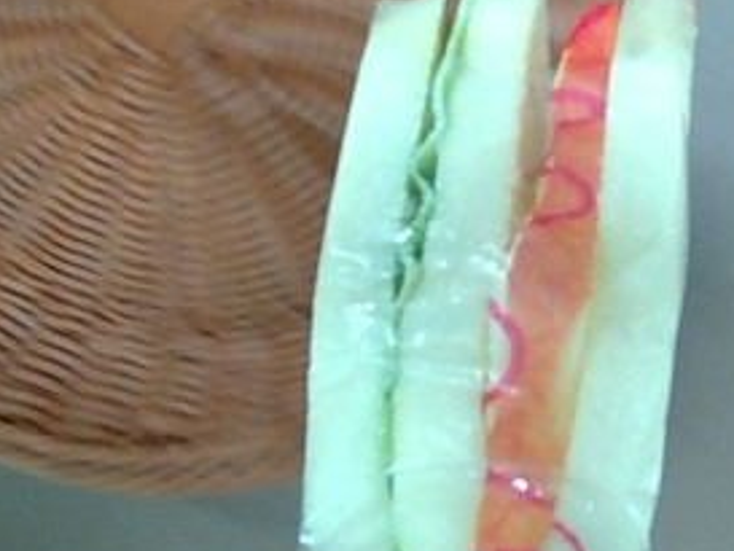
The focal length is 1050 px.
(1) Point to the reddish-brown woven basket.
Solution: (41, 55)
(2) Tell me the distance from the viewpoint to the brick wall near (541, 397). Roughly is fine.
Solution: no brick wall in this image
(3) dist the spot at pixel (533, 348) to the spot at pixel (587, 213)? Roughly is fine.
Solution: 2 cm
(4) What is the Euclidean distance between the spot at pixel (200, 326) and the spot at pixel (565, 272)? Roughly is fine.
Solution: 25 cm
